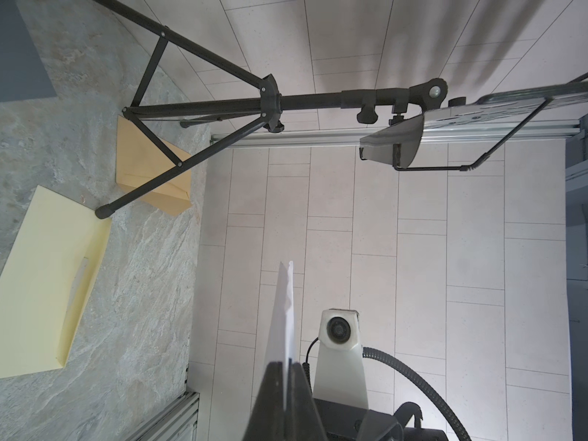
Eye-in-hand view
Report the depth value at the letter paper at x=283, y=313. (in cm) Just the number. 9.5
Quick one: how much further out is the surface at x=276, y=60 than the surface at x=75, y=191 in cm? Just the number. 13.8
how far away is the surface at x=232, y=278 from the camera in this shot
(in cm) Just the number. 72.5
depth from camera for the surface at x=50, y=25
(in cm) Just the number. 32.2
Give the depth of the surface at x=190, y=143 relative to the camera. (in cm) Just the number. 63.1
Give the 3D distance separating the surface at x=75, y=191 and the letter paper at x=283, y=313. (in cm) Just the number. 41.9
Estimate the distance between the camera and the surface at x=298, y=120. (in cm) Just the number. 67.5
